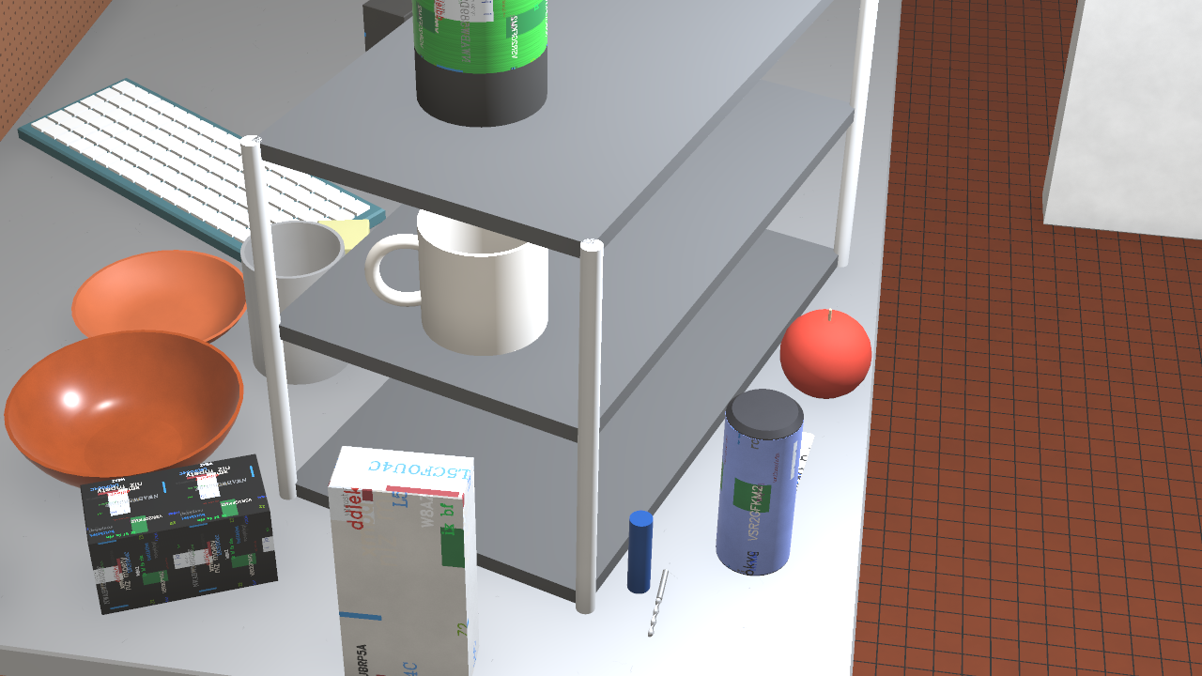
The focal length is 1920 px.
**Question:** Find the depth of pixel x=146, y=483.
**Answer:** 1.32 m.

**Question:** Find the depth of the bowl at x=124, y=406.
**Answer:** 1.49 m.

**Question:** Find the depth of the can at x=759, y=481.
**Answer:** 1.30 m.

